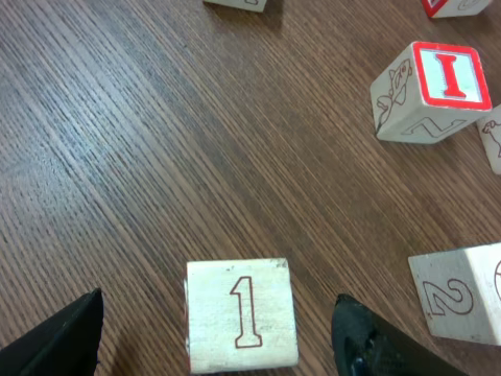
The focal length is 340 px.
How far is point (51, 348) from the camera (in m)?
0.067
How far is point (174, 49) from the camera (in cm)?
15.3
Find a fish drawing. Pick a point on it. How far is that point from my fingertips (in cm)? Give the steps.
Where the fingertips would meet: at (217, 311), depth ≈ 9.5 cm
Fish drawing: at (386, 100), depth ≈ 14.7 cm
Ahead = object depth − fingertip depth = 14.7 − 9.5 = 5.2 cm
Right of the fingertips ≈ 7.4 cm
Down from the fingertips ≈ -7.2 cm
Distance = √(ahead² + right² + down²) = √(5.2² + 7.4² + (-7.2)²) = 11.6 cm
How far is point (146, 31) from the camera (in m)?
0.153
